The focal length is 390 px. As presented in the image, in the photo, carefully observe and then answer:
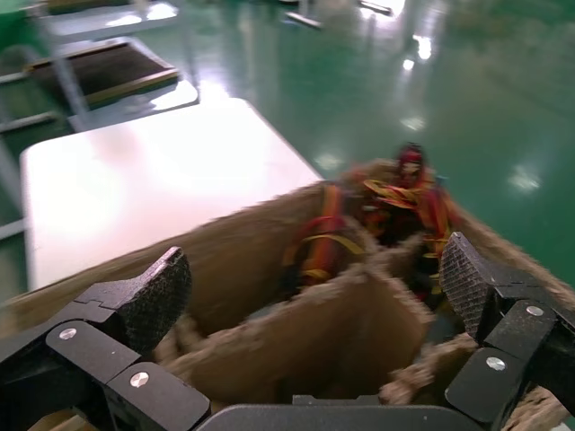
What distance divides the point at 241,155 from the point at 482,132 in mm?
1915

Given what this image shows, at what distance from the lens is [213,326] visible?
43.1 centimetres

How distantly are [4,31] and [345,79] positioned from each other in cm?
220.0

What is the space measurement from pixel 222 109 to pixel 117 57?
1.164 m

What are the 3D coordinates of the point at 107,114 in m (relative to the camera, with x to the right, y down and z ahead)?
(-0.757, -0.425, 1.646)

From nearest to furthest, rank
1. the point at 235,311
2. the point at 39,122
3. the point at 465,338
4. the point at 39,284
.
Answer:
the point at 465,338 → the point at 235,311 → the point at 39,284 → the point at 39,122

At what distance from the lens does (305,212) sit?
0.406 m

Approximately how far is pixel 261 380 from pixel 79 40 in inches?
55.62

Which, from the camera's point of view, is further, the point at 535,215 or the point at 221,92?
the point at 221,92

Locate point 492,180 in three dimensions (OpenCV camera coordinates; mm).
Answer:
(1054, -178, 2005)

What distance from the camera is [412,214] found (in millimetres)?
390

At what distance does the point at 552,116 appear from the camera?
2455mm

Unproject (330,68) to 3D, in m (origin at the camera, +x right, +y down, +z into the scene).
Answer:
(0.330, -1.136, 3.039)

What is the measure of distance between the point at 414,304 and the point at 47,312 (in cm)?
29.7

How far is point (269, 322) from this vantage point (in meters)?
0.319

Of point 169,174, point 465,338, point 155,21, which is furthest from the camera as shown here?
point 155,21

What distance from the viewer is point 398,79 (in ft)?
9.427

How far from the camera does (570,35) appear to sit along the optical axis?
11.289 ft

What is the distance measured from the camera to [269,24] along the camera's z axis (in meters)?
3.827

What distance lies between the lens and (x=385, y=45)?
3.361 metres

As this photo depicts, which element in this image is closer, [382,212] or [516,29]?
[382,212]

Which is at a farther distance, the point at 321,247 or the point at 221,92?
the point at 221,92

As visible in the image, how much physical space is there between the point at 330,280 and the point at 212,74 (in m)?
2.952
